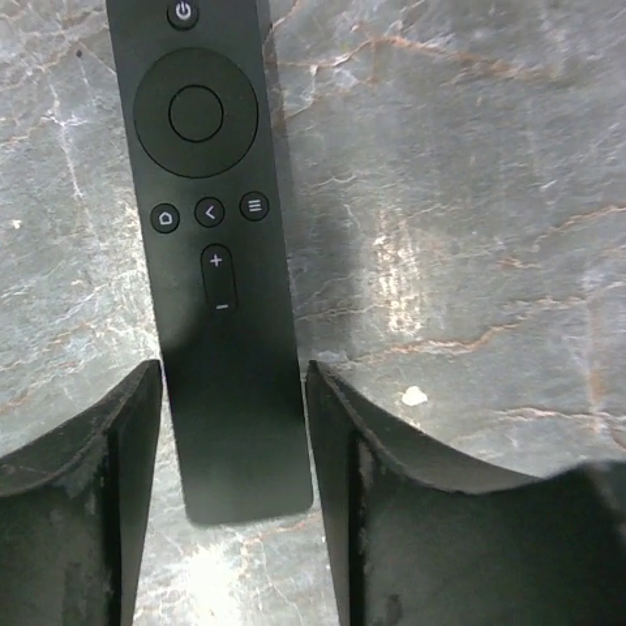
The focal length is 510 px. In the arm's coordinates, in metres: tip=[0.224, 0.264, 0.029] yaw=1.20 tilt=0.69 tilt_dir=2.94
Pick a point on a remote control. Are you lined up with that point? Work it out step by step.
Remote control: pixel (188, 55)
Spot straight below the gripper: (232, 376)
Gap right in the picture ~ -0.010 m
Gap up in the picture ~ 0.087 m
Picture right, in the arm's axes = (cos(yaw), sin(yaw)) = (cos(1.20), sin(1.20)) = (0.362, 0.932)
Picture up, in the arm's axes = (-sin(yaw), cos(yaw)) = (-0.932, 0.362)
Move = gap right * picture right + gap up * picture up = -0.010 * (0.362, 0.932) + 0.087 * (-0.932, 0.362) = (-0.085, 0.022) m
Target = tip + move = (0.224, 0.264) + (-0.085, 0.022) = (0.139, 0.286) m
Length of the move = sqrt((-0.085)**2 + 0.022**2) = 0.088 m
Lined up (within 0.02 m)? 0.088 >= 0.02, so no
